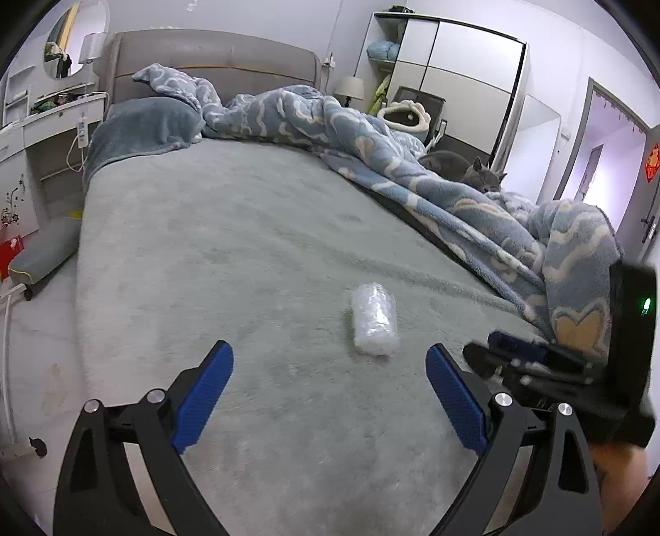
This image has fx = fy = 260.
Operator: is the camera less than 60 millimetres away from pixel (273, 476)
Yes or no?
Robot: no
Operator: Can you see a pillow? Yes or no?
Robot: yes
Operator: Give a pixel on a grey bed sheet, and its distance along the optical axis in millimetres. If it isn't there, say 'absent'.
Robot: (246, 248), 278 millimetres
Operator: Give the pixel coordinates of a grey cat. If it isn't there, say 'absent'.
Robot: (466, 168)
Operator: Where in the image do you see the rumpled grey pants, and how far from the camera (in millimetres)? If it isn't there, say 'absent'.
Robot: absent
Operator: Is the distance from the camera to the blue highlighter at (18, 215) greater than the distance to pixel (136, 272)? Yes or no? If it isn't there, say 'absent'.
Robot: absent
